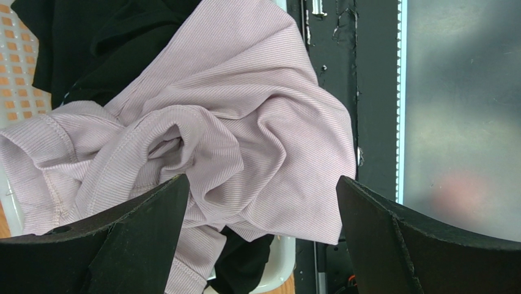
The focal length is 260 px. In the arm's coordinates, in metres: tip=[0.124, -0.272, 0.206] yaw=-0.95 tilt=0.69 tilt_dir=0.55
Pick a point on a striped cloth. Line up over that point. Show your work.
Striped cloth: at (225, 117)
Spot straight below the gripper: (259, 156)
Gap right in the picture ~ -0.027 m
Gap up in the picture ~ 0.031 m
Picture right, in the arm's axes = (cos(yaw), sin(yaw)) = (cos(-0.95), sin(-0.95)) = (0.582, -0.813)
Picture up, in the arm's axes = (-sin(yaw), cos(yaw)) = (0.813, 0.582)
Move = gap right * picture right + gap up * picture up = -0.027 * (0.582, -0.813) + 0.031 * (0.813, 0.582) = (0.009, 0.040) m
Goal = tip + move = (0.124, -0.272) + (0.009, 0.040) = (0.133, -0.232) m
Distance to move = sqrt(0.009**2 + 0.040**2) = 0.041 m
Already lined up (within 0.02 m)? 0.041 >= 0.02, so no
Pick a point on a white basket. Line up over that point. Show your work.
White basket: at (25, 102)
Spot straight below the gripper: (259, 156)
Gap right in the picture ~ -0.222 m
Gap up in the picture ~ 0.041 m
Picture right, in the arm's axes = (cos(yaw), sin(yaw)) = (cos(-0.95), sin(-0.95)) = (0.582, -0.813)
Picture up, in the arm's axes = (-sin(yaw), cos(yaw)) = (0.813, 0.582)
Move = gap right * picture right + gap up * picture up = -0.222 * (0.582, -0.813) + 0.041 * (0.813, 0.582) = (-0.096, 0.204) m
Goal = tip + move = (0.124, -0.272) + (-0.096, 0.204) = (0.028, -0.068) m
Distance to move = sqrt((-0.096)**2 + 0.204**2) = 0.225 m
Already lined up (within 0.02 m)? 0.225 >= 0.02, so no
